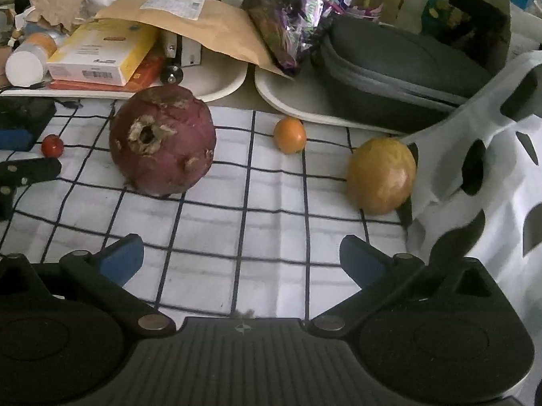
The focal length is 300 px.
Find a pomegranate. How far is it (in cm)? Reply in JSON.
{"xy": [163, 140], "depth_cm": 17.2}
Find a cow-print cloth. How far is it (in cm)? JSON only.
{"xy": [495, 174], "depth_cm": 15.4}
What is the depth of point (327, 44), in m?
0.263
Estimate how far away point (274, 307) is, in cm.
16.9
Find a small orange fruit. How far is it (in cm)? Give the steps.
Pixel: (289, 135)
Endpoints: (285, 117), (294, 153)
Span in the image = √((294 - 285)² + (153 - 117)²) = 37 px
Physical span ≈ 3.1 cm
Depth = focal length × physical span / span in the image = 300 × 3.1 / 37 = 25.1 cm
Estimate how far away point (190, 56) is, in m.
0.316
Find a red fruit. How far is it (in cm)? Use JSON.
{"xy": [53, 145], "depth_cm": 22.4}
